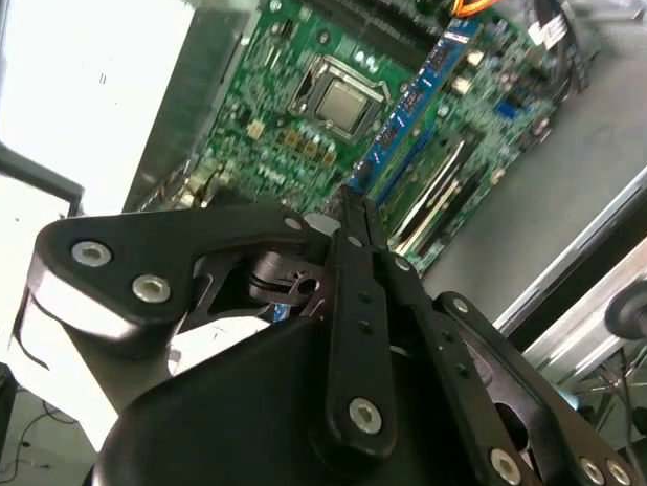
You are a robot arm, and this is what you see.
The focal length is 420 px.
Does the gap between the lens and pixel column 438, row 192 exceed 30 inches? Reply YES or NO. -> NO.
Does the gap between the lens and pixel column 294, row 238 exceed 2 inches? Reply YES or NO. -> YES.
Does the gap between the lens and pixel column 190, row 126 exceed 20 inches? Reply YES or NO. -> NO.
